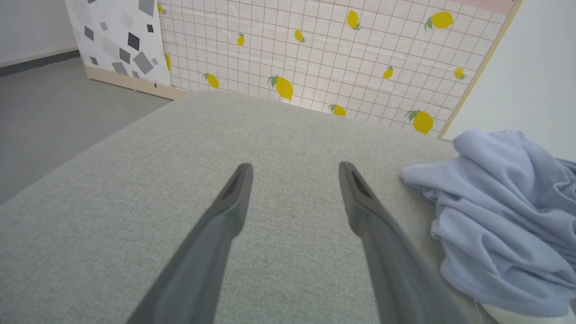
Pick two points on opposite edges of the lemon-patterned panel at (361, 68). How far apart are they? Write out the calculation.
Real size: about 125.7 cm
Endpoints: (170, 68), (480, 68)
Size in pixels = 480 - 170 = 310 px
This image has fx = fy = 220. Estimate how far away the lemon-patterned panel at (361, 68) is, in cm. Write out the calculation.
Distance = focal length * real size / size in pixels = 220 * 125.7 / 310 = 89.2 cm
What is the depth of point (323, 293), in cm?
16.6
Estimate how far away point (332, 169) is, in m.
0.279
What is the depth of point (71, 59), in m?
1.460
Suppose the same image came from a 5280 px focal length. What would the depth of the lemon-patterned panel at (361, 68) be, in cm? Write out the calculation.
Distance = focal length * real size / size in pixels = 5280 * 125.7 / 310 = 2141.0 cm
